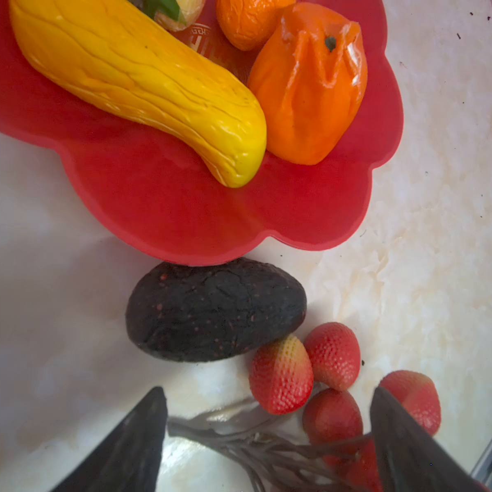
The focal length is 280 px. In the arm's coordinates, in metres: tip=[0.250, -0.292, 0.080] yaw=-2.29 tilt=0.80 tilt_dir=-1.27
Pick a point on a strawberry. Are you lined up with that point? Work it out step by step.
Strawberry: at (280, 370)
Where the gripper would land, going straight down: (204, 364)
Offset right in the picture ≈ 0.030 m
Offset up in the picture ≈ 0.000 m
Picture right, in the arm's axes = (cos(yaw), sin(yaw)) = (cos(-2.29), sin(-2.29)) = (-0.659, -0.752)
Picture up, in the arm's axes = (-sin(yaw), cos(yaw)) = (0.752, -0.659)
Move = offset right × picture right + offset up × picture up = 0.030 × (-0.659, -0.752) + 0.000 × (0.752, -0.659) = (-0.020, -0.023) m
New position = tip + move = (0.250, -0.292) + (-0.020, -0.023) = (0.230, -0.315) m
Distance to move = √((-0.020)² + (-0.023)²) = 0.030 m
Lined up (within 0.02 m)? 0.030 ≥ 0.02, so no
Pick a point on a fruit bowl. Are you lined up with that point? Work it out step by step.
Fruit bowl: at (143, 183)
Where the gripper would land, going straight down: (204, 364)
Offset right in the picture ≈ -0.041 m
Offset up in the picture ≈ 0.083 m
Picture right, in the arm's axes = (cos(yaw), sin(yaw)) = (cos(-2.29), sin(-2.29)) = (-0.659, -0.752)
Picture up, in the arm's axes = (-sin(yaw), cos(yaw)) = (0.752, -0.659)
Move = offset right × picture right + offset up × picture up = -0.041 × (-0.659, -0.752) + 0.083 × (0.752, -0.659) = (0.089, -0.024) m
New position = tip + move = (0.250, -0.292) + (0.089, -0.024) = (0.339, -0.316) m
Distance to move = √(0.089² + (-0.024)²) = 0.092 m
Lined up (within 0.02 m)? 0.092 ≥ 0.02, so no
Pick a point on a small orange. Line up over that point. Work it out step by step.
Small orange: at (247, 19)
Where the gripper would land, going straight down: (204, 364)
Offset right in the picture ≈ 0.007 m
Offset up in the picture ≈ 0.184 m
Picture right, in the arm's axes = (cos(yaw), sin(yaw)) = (cos(-2.29), sin(-2.29)) = (-0.659, -0.752)
Picture up, in the arm's axes = (-sin(yaw), cos(yaw)) = (0.752, -0.659)
Move = offset right × picture right + offset up × picture up = 0.007 × (-0.659, -0.752) + 0.184 × (0.752, -0.659) = (0.134, -0.127) m
New position = tip + move = (0.250, -0.292) + (0.134, -0.127) = (0.384, -0.419) m
Distance to move = √(0.134² + (-0.127)²) = 0.185 m
Lined up to begin with (within 0.02 m)? 0.185 ≥ 0.02, so no
